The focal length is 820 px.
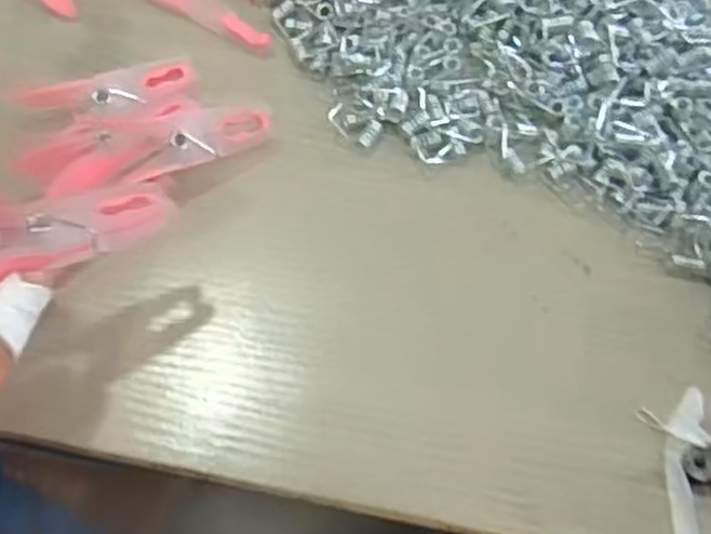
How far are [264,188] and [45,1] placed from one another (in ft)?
0.49

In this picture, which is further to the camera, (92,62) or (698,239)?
(92,62)

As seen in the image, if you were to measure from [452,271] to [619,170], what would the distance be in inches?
3.21

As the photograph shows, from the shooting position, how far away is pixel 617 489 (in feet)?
0.96

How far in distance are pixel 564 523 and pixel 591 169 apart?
0.467 feet

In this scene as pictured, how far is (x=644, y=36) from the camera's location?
0.36 meters

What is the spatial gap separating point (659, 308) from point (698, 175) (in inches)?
2.34

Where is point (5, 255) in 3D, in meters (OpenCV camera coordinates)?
(-0.110, -0.004, 0.257)

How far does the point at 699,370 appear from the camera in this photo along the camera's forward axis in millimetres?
311

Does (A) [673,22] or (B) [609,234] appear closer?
(B) [609,234]

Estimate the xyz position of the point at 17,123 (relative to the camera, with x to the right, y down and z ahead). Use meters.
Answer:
(-0.143, -0.061, 0.342)

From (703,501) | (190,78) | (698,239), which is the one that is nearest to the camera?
(703,501)

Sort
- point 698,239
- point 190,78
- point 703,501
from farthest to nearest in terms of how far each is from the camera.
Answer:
point 190,78 > point 698,239 > point 703,501

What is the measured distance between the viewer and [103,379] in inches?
12.09

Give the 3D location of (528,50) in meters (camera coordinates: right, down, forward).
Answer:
(0.078, -0.097, 0.362)

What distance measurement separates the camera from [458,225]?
339 millimetres

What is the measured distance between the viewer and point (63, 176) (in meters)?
0.32

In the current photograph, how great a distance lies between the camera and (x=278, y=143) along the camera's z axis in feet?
1.15

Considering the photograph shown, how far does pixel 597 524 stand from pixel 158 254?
190 mm

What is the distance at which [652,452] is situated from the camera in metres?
0.30

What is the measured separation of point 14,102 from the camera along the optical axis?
353mm

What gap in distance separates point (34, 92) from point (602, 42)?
0.25 m
